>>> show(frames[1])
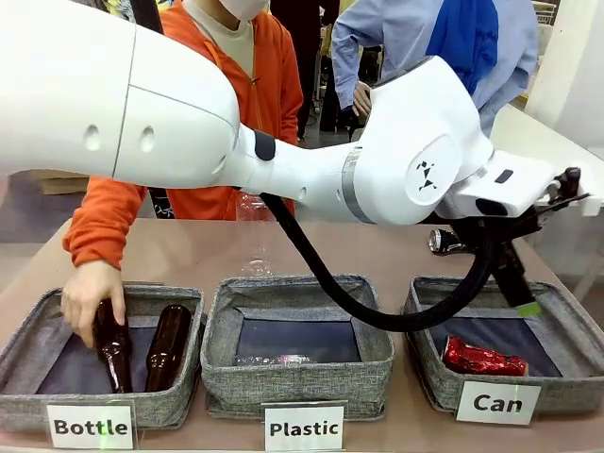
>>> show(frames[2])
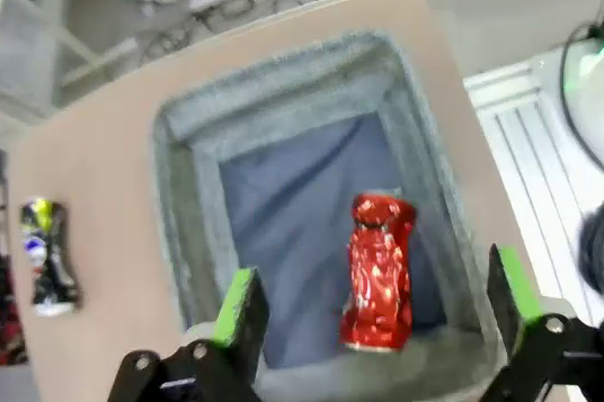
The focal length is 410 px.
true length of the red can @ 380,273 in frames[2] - 12.0 centimetres
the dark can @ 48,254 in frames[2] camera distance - 34.4 centimetres
